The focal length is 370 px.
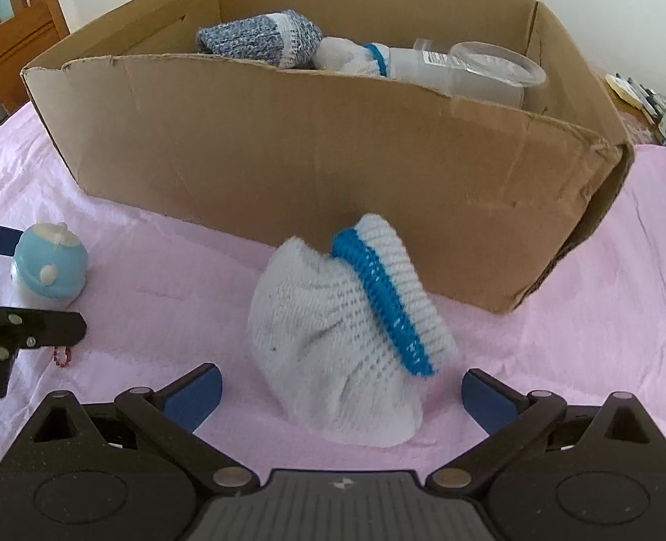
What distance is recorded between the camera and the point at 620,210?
0.212 m

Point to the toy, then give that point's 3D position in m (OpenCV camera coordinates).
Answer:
[52, 261], at (-0.138, -0.006, 0.144)

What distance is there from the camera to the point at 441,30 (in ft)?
0.801

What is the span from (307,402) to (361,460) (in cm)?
3.7

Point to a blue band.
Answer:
(387, 301)

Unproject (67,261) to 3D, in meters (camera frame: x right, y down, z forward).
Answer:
(-0.134, -0.006, 0.152)

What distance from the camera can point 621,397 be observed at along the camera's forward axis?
0.230 ft

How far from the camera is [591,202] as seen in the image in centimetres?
10.2

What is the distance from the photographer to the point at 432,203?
0.400 feet

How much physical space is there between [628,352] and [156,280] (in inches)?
10.09

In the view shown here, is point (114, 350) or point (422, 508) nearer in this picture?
point (422, 508)

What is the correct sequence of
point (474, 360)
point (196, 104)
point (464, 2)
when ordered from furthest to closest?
point (464, 2) → point (474, 360) → point (196, 104)

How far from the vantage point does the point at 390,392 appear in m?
0.120

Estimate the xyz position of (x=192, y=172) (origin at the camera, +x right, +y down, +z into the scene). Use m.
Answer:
(-0.063, -0.044, 0.154)

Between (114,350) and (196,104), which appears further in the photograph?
(114,350)

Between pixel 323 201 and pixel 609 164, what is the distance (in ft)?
0.334

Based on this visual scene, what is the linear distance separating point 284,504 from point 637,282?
238 millimetres

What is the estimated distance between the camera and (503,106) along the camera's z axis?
86 millimetres

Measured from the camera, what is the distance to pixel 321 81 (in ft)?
0.318
